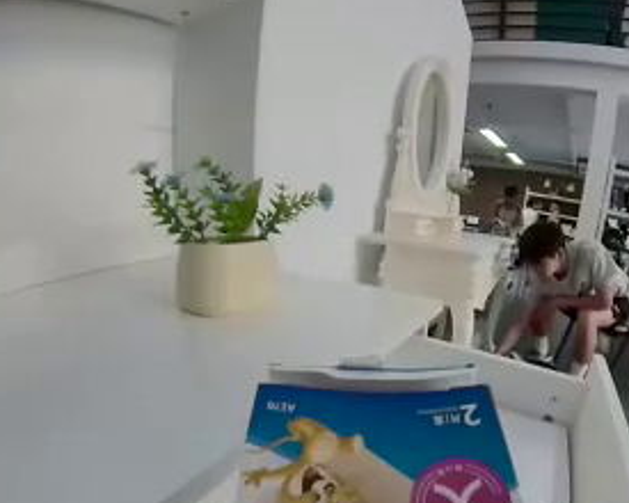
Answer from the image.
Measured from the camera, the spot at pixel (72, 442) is 17.6 centimeters away.
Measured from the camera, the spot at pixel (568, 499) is 21.7 centimeters away.
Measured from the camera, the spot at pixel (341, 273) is 136.2 centimeters away.
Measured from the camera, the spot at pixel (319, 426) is 10.1 centimeters away.
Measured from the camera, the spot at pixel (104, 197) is 68.2 centimeters away.
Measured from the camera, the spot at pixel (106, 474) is 15.1 centimeters away.
